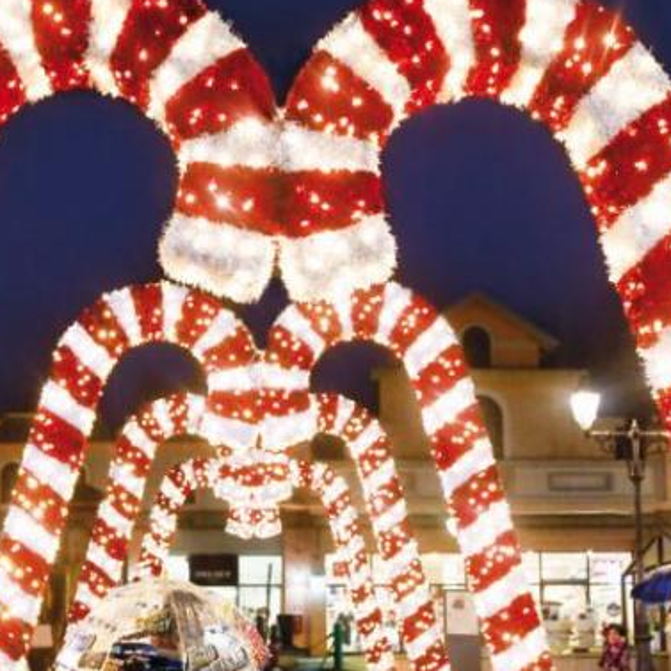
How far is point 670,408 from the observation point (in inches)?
215

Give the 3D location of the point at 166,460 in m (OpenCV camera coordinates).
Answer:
(-4.77, 3.51, 34.37)

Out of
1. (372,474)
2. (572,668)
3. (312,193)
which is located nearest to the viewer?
(312,193)

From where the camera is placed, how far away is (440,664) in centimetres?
1389

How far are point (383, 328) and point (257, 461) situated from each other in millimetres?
4552

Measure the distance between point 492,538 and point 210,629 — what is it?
5.41 meters

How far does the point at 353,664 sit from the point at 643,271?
2528cm

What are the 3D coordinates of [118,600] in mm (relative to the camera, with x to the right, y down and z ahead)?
(-898, 1095, 4984)

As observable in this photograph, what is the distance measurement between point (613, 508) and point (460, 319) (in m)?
6.76

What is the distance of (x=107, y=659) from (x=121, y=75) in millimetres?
2791

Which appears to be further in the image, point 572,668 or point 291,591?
point 291,591

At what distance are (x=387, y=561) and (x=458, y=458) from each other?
5.44m

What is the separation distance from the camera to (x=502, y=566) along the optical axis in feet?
31.7

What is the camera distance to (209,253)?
5.35 m

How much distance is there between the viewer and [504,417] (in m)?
34.7

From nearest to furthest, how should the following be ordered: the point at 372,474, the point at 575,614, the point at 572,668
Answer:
1. the point at 372,474
2. the point at 572,668
3. the point at 575,614

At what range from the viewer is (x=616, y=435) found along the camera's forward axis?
17621mm

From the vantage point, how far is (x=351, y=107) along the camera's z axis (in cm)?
578

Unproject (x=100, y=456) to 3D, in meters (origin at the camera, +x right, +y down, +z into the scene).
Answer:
(-6.79, 3.49, 35.15)

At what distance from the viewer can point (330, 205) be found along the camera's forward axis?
5439 mm

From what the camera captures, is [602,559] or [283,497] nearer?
[283,497]

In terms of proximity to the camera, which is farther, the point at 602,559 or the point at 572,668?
the point at 602,559

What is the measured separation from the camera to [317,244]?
5.37 m
